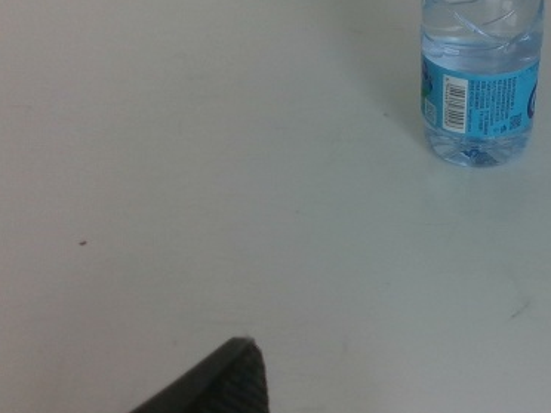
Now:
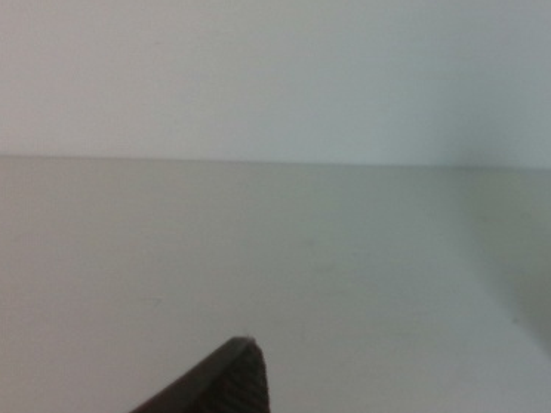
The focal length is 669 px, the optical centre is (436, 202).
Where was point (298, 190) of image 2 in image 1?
[161, 9]
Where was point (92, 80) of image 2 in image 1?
out of view
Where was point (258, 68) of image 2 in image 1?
out of view
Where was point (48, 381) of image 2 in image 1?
out of view
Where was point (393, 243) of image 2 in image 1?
[264, 54]
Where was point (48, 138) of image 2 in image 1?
out of view
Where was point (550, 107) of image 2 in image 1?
out of view
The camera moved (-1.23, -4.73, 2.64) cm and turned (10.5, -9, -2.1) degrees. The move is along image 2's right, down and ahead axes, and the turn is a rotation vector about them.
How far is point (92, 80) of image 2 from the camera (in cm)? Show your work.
In image 1: out of view, so can't triangulate
Depth by eye ≈ 61.1 cm
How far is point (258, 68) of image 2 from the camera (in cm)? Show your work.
In image 1: out of view, so can't triangulate
Depth by eye ≈ 58.0 cm
